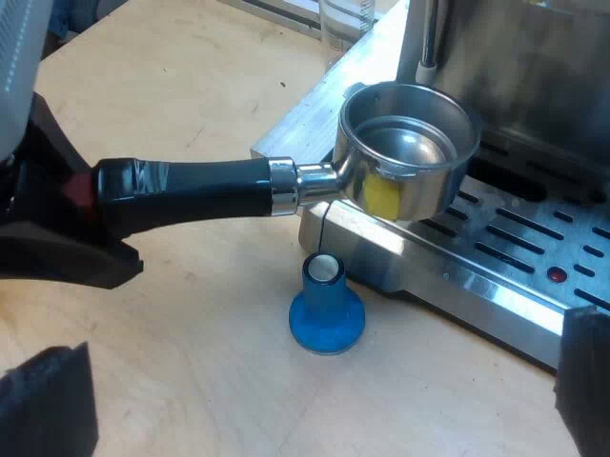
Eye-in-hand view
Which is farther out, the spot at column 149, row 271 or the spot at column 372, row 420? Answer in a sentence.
It's the spot at column 149, row 271.
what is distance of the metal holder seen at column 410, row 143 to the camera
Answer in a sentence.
It's 274 mm away.
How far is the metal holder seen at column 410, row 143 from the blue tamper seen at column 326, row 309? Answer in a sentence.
I get 125 mm.
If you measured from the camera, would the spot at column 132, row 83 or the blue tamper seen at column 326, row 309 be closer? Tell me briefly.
The blue tamper seen at column 326, row 309.
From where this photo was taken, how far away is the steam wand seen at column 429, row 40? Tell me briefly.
Looks like 384 mm.
